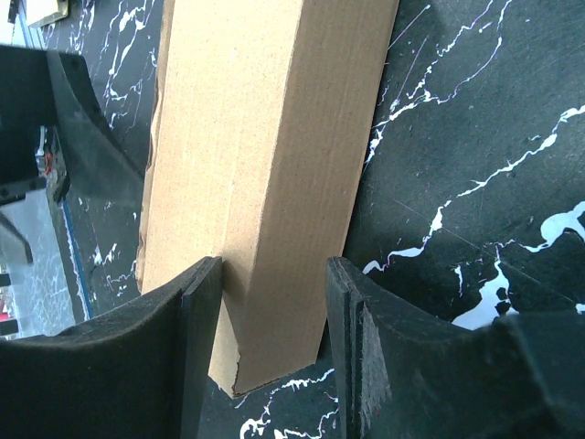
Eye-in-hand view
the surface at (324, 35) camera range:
12.7 centimetres
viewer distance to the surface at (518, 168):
12.1 centimetres
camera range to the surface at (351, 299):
10.5 centimetres
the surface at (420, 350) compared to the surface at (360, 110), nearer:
The surface at (420, 350)
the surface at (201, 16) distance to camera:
15.4 centimetres
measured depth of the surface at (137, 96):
31.3 centimetres
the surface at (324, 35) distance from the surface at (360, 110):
3.4 centimetres
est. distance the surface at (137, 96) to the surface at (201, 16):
18.7 centimetres
